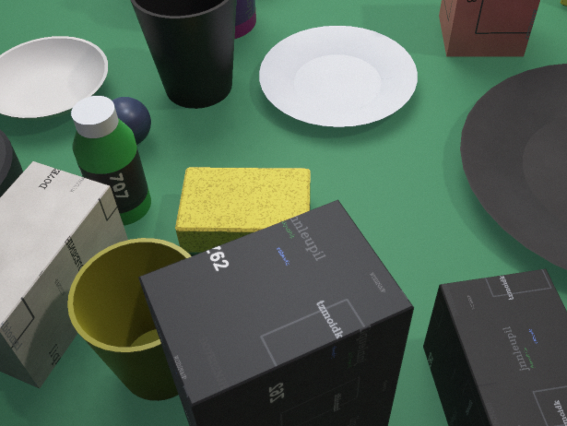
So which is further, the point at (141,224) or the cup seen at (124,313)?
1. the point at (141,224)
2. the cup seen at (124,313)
1. the point at (141,224)
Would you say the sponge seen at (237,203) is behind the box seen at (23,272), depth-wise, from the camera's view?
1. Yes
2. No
1. Yes
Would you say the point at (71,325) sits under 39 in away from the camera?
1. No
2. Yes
2. Yes
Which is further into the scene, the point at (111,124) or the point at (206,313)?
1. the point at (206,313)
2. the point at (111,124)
2. the point at (111,124)
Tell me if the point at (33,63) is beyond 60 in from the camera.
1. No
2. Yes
1. No
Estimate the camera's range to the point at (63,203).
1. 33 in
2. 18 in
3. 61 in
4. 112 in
2. 18 in
